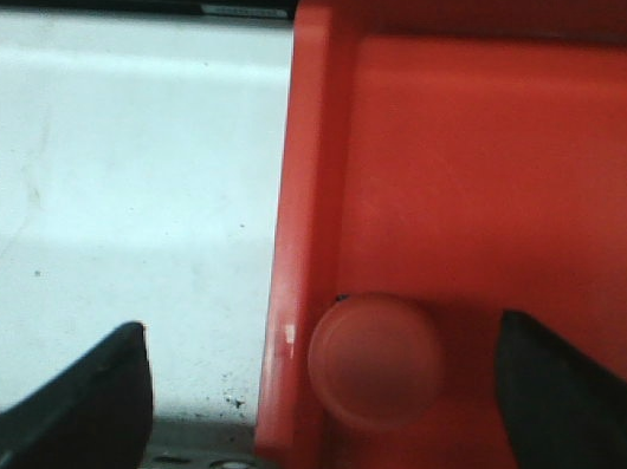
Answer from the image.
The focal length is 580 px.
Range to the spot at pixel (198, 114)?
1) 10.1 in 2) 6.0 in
1)
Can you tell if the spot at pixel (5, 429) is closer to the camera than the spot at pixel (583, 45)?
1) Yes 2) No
1)
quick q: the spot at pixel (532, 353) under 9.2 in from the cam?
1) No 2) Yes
2)
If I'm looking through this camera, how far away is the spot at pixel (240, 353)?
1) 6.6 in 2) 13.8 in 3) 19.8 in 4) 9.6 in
4)
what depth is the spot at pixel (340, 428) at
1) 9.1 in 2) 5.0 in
1)
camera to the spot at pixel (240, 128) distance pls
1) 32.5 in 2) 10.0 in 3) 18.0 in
2)
